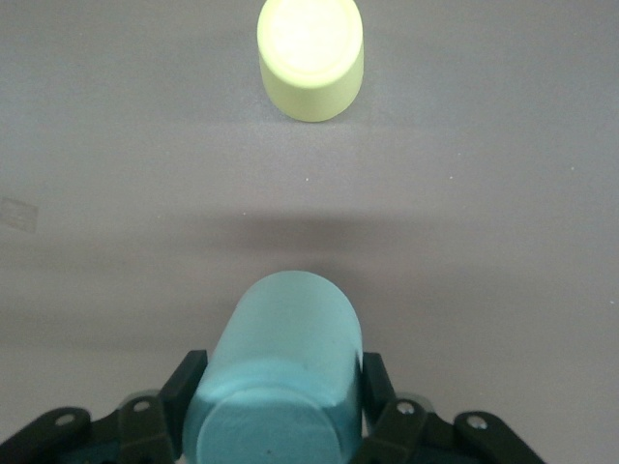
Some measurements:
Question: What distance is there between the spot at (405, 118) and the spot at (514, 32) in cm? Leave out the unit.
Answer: 9.8

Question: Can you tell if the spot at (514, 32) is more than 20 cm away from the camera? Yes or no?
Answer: Yes

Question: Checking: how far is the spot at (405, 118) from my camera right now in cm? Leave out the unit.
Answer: 28.2

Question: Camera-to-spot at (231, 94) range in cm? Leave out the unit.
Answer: 28.1

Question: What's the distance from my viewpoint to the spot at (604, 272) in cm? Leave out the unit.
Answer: 30.0

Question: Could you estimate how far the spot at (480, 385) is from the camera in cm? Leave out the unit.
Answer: 32.0

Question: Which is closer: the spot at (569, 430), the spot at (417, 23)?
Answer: spot at (417, 23)

